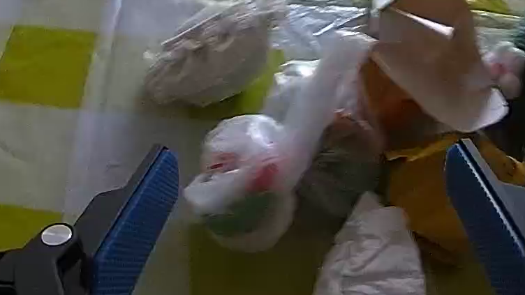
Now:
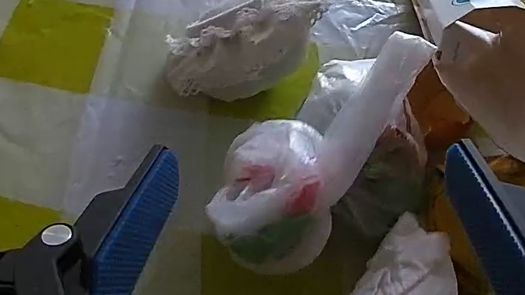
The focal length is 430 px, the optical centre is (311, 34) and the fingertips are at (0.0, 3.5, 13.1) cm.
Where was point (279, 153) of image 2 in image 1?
[242, 140]
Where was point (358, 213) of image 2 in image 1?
[323, 194]
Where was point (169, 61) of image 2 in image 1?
[148, 75]
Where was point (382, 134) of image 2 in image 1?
[333, 121]
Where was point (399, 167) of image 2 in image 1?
[355, 151]
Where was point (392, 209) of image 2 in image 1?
[353, 189]
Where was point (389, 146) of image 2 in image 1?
[343, 131]
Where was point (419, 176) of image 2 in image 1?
[376, 159]
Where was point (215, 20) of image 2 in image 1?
[185, 35]
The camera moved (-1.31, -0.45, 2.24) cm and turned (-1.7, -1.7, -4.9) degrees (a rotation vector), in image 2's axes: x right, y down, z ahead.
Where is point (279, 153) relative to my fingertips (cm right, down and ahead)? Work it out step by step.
Same point in image 1: (242, 140)
Lens distortion: small
With the camera's turn undone = (242, 140) rotated by (1.7, 1.7, 4.9) degrees = (247, 120)
Parallax in y = 120 - 153 = -33 px
Pixels from centre = 120 - 34 = 86 px
Depth = (focal length * move down - pixels from centre * move ahead) / parallax = (430 * (-0.45) - 86 * 2.24) / (-33) = (-193.5 - 192.64) / (-33) = -386.14 / (-33) = 11.7 cm
Right of the camera = (x - centre x) * depth / focal length = (279 - 311) * 11.7 / 430 = -0.9 cm
Down from the camera = (y - centre y) * depth / focal length = (153 - 34) * 11.7 / 430 = 3.2 cm
From the fingertips = (right, down, depth) - fingertips = (-0.9, 3.2, 11.7) - (0.0, 3.5, 13.1) = (-0.9, -0.3, -1.4) cm
Between the fingers? yes
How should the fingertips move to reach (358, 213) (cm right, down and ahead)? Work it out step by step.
Same point in image 1: (323, 194)
Lens distortion: too large to triangulate
Depth by eye ≈ 15.0 cm
Right of the camera ≈ 1.7 cm
Down from the camera ≈ 6.7 cm
From the fingertips = (right, down, depth) - fingertips = (1.7, 6.7, 15.0) - (0.0, 3.5, 13.1) = (1.7, 3.2, 1.9) cm
Between the fingers? no
